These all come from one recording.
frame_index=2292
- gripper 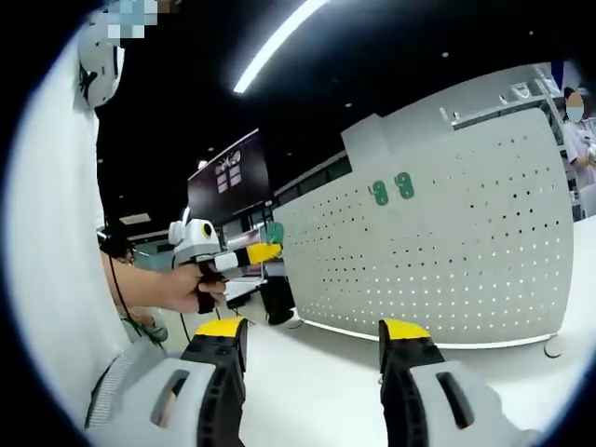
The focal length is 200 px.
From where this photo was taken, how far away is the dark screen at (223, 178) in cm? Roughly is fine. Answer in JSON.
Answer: {"answer_cm": 86}
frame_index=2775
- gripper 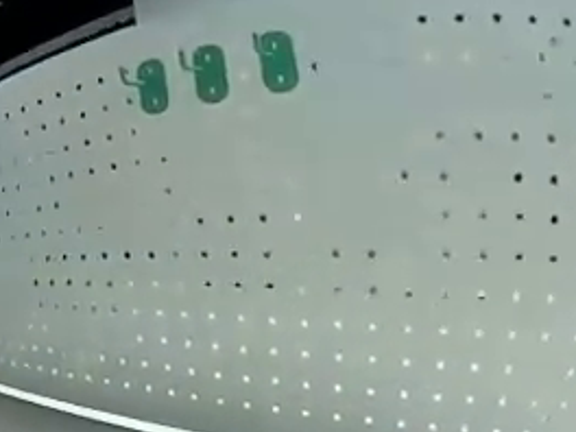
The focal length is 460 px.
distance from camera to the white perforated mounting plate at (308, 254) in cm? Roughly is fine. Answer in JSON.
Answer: {"answer_cm": 33}
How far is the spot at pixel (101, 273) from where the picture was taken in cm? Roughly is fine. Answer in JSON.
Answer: {"answer_cm": 39}
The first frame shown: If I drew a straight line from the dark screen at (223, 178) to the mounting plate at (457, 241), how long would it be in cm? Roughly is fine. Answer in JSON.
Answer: {"answer_cm": 92}
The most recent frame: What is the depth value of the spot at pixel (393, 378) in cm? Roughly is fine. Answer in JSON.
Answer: {"answer_cm": 32}
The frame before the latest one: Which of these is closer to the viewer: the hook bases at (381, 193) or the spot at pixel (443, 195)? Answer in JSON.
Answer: {"answer": "spot at pixel (443, 195)"}
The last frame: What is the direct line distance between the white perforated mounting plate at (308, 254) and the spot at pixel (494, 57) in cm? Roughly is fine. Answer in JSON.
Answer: {"answer_cm": 19}
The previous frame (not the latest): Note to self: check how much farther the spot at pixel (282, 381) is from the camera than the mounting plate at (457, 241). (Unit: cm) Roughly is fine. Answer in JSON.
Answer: {"answer_cm": 6}
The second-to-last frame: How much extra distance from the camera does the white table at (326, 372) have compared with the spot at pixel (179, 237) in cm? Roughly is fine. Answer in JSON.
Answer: {"answer_cm": 5}
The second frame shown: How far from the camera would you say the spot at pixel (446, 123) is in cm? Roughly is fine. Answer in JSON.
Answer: {"answer_cm": 29}
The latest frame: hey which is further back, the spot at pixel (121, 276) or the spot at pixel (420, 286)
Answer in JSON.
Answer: {"answer": "spot at pixel (121, 276)"}
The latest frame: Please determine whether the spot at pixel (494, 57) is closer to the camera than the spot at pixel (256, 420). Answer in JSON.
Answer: {"answer": true}
